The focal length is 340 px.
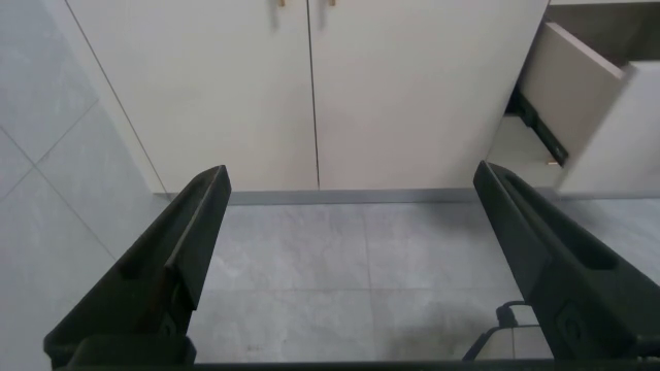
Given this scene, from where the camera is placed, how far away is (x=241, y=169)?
823mm

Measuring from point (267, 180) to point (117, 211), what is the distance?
0.346m

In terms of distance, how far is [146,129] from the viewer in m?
0.727

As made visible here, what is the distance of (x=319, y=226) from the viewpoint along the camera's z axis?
3.074ft

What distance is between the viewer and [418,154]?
2.609 feet

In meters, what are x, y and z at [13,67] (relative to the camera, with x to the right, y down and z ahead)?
(-0.473, -0.185, 0.484)

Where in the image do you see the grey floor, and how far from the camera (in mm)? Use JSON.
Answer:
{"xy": [341, 269], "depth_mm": 840}

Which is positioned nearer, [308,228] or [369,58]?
[369,58]

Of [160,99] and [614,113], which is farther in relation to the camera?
[160,99]

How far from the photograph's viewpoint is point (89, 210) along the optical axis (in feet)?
2.104

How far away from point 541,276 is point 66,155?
2.399 feet

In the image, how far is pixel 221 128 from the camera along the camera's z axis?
0.731 metres

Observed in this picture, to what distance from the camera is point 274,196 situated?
96.9 centimetres

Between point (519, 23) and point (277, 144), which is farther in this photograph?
point (277, 144)

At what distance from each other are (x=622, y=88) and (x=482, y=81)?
10.06 inches

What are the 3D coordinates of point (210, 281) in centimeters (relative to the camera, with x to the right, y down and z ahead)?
(-29.5, 22.9, 82.0)

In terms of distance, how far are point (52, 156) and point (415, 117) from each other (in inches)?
27.14

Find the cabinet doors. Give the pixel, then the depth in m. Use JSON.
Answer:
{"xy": [305, 83], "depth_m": 0.659}

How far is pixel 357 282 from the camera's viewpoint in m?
0.812
